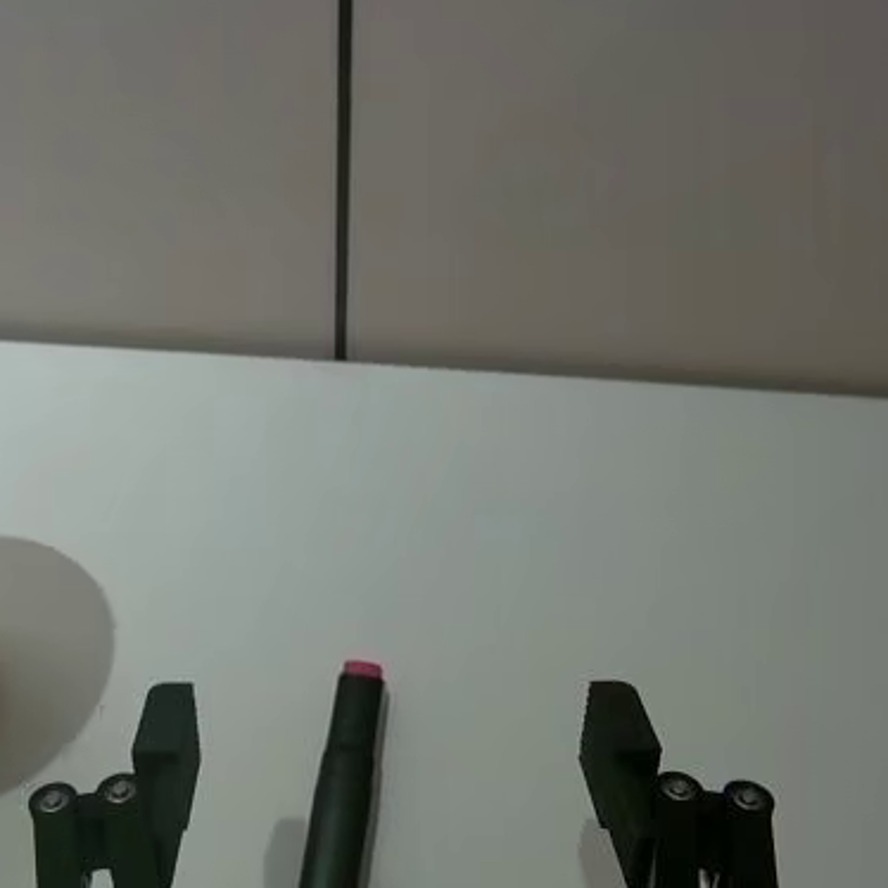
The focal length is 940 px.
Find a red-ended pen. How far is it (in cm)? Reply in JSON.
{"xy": [343, 777], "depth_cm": 24.4}
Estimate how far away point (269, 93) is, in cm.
28.5
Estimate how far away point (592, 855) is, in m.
0.24
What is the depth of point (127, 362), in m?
0.37
